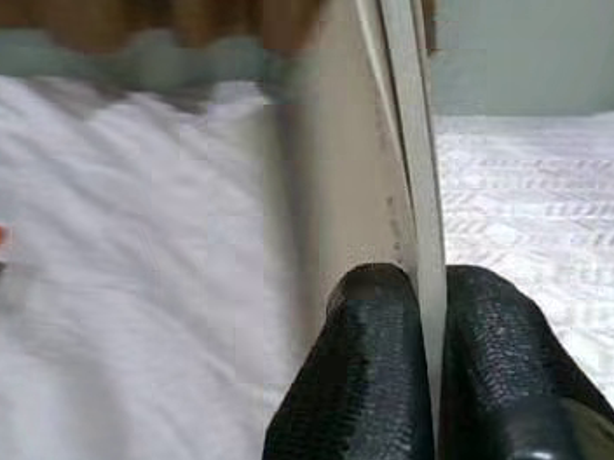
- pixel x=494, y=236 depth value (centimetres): 75.5
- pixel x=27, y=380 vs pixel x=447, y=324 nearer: pixel x=447, y=324
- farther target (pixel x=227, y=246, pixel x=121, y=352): pixel x=227, y=246
